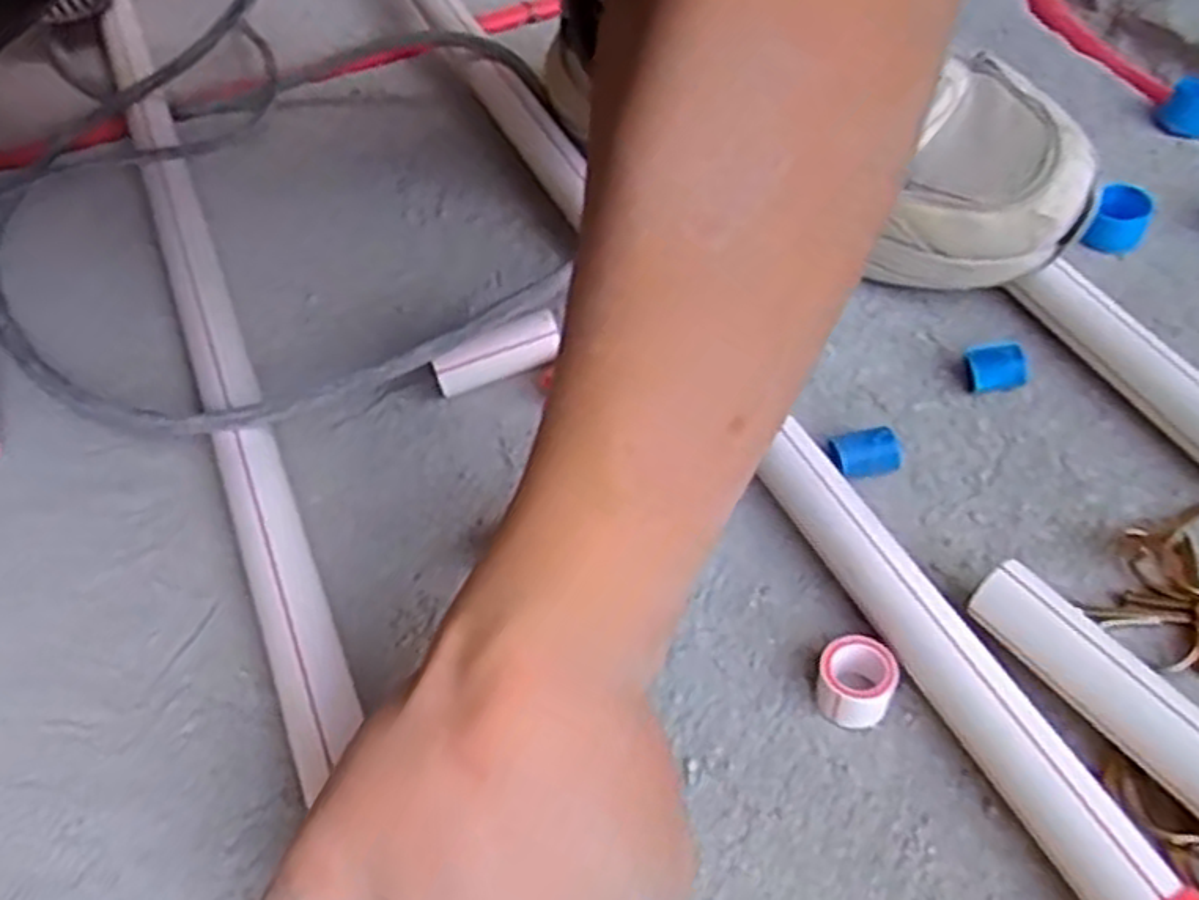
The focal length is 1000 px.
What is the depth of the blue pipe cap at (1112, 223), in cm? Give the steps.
Edge pixels: (1134, 185), (1105, 254)
Physical size: about 3.5 cm
Apparent size = sqrt((1134 - 1105)^2 + (254 - 185)^2) = 75 px
Distance = focal length * physical size / apparent size = 1000 * 3.5 / 75 = 46.7 cm
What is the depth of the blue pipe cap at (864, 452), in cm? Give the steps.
Edge pixels: (830, 459), (901, 446)
Physical size: about 2.9 cm
Apparent size = sqrt((901 - 830)^2 + (459 - 446)^2) = 72 px
Distance = focal length * physical size / apparent size = 1000 * 2.9 / 72 = 40.3 cm
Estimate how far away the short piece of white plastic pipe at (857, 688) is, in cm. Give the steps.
Edge pixels: (857, 634), (857, 730)
Physical size: about 3.3 cm
Apparent size = 730 - 634 = 96 px
Distance = focal length * physical size / apparent size = 1000 * 3.3 / 96 = 34.4 cm
